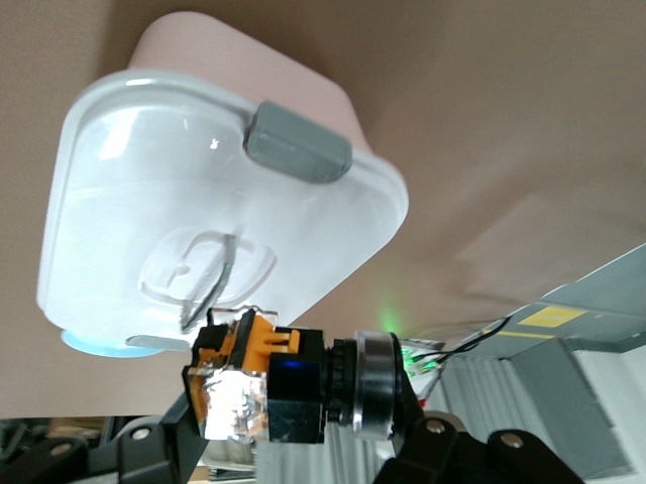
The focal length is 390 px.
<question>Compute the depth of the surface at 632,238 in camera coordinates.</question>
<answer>About 66.5 cm</answer>
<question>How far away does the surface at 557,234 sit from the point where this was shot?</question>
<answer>About 63.2 cm</answer>
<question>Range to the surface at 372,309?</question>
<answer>About 78.1 cm</answer>
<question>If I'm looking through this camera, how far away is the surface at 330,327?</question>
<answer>About 83.5 cm</answer>
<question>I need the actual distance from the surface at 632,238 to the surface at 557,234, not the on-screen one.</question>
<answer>About 15.4 cm</answer>
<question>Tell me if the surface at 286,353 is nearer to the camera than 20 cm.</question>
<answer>Yes</answer>
